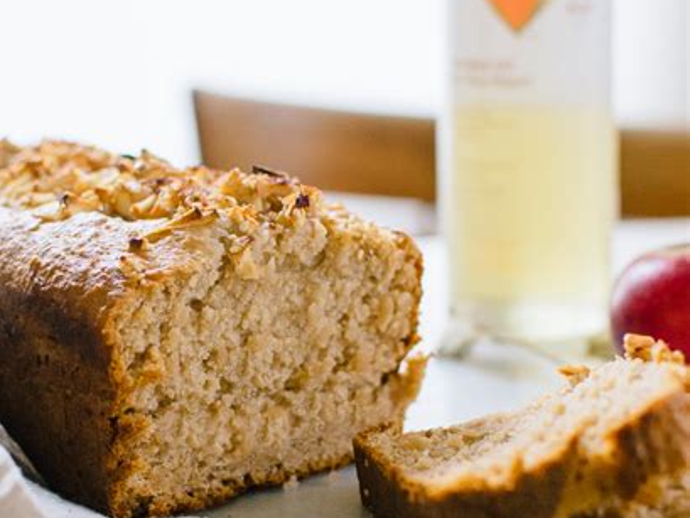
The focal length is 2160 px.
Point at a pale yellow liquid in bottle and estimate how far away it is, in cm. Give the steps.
Location: (530, 218)
Endpoints: (525, 107), (539, 339)
Size in the image = √((539 − 525)² + (339 − 107)²) = 232 px
Actual size ≈ 8.4 cm
Distance = focal length × actual size ÷ size in the image = 2160 × 8.4 ÷ 232 = 78.2 cm
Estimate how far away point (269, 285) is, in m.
0.607
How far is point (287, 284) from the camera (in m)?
0.614
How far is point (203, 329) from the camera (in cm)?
59.5
